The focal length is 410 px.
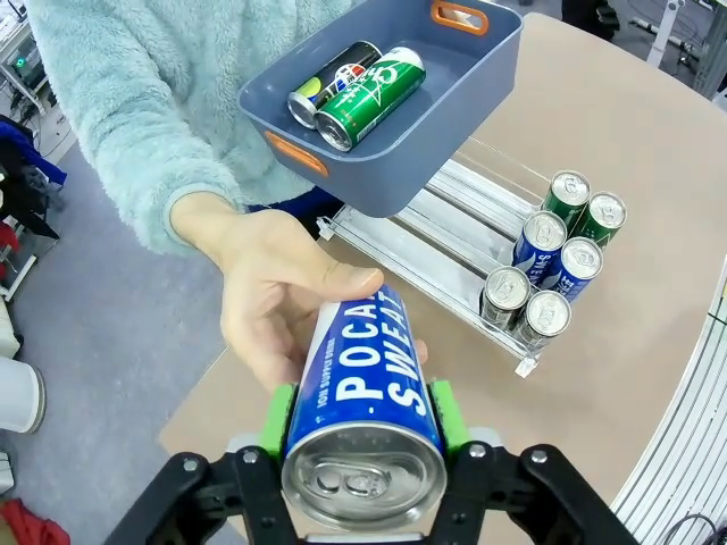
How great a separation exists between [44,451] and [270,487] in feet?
7.60

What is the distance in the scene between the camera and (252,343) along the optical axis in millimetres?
238

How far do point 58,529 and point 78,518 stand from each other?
0.19 metres

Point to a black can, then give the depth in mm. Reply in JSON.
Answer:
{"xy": [335, 83], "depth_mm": 394}

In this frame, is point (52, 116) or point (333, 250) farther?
point (52, 116)

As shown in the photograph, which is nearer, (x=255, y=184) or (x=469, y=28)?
(x=469, y=28)

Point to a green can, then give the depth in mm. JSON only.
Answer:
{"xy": [369, 95], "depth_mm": 383}

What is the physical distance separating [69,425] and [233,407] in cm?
165.8

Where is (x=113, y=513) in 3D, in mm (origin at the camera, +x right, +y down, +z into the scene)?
(-1116, 1052, 1348)

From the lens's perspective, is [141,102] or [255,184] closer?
[141,102]

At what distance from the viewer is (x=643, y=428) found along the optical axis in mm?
453

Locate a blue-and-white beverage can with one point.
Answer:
(369, 380)

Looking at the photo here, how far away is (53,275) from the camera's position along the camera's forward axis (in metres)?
1.90

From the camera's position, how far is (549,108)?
0.66 meters

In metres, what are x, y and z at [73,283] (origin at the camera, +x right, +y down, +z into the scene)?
(-1.601, 0.039, 1.851)

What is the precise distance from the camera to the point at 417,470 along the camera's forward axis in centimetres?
11.2

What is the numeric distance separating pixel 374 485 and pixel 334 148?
1.175 ft

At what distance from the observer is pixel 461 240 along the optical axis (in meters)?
0.60

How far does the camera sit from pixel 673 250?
529 mm

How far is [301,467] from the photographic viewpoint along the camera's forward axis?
11.1 cm
